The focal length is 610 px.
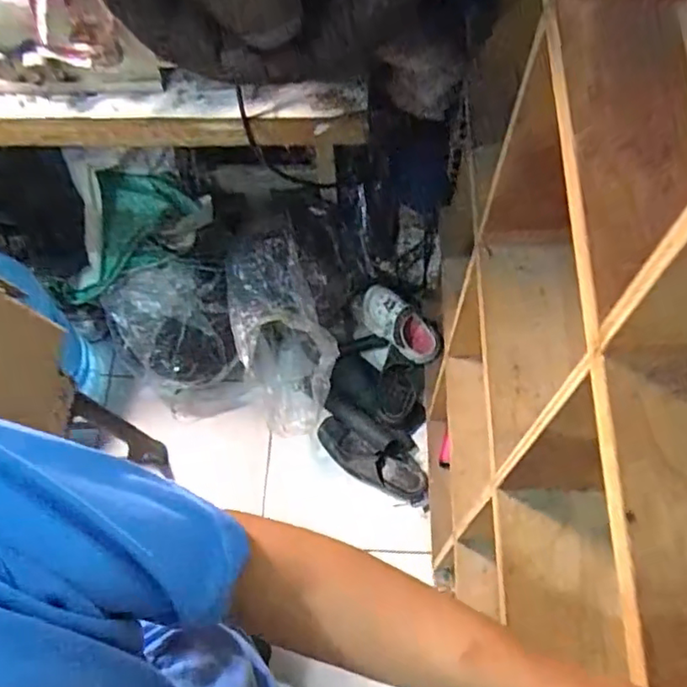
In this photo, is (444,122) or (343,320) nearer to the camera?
(444,122)

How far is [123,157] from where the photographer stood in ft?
4.347

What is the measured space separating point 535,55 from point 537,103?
58 mm

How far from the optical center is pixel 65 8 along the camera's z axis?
2.748 ft

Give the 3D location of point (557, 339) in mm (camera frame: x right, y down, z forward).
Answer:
(277, 1, 787)

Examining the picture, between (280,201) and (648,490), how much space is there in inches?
50.60

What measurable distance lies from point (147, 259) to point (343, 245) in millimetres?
416

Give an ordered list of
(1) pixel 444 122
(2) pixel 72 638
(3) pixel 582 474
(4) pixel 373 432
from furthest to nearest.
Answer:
(4) pixel 373 432 > (1) pixel 444 122 > (3) pixel 582 474 > (2) pixel 72 638

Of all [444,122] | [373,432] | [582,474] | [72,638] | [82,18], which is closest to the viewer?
[72,638]

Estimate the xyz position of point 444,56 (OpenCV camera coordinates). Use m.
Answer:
(0.173, -0.467, 1.133)

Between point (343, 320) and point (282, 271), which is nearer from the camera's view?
point (282, 271)

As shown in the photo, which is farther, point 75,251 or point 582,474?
point 75,251

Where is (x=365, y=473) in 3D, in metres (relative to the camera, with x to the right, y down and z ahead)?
(0.052, 0.312, 1.385)

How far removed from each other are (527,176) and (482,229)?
10.1 cm

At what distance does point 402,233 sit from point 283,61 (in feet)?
2.029

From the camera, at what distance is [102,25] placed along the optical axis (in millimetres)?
842

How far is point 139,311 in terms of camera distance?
1.318 metres

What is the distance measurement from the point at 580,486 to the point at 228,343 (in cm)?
91.0

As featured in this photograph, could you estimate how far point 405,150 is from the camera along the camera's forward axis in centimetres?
132.1

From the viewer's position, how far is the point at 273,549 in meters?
0.319

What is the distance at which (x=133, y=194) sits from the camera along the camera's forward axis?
1.362 metres

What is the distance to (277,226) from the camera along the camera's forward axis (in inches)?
54.48

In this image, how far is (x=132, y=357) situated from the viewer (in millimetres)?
1389
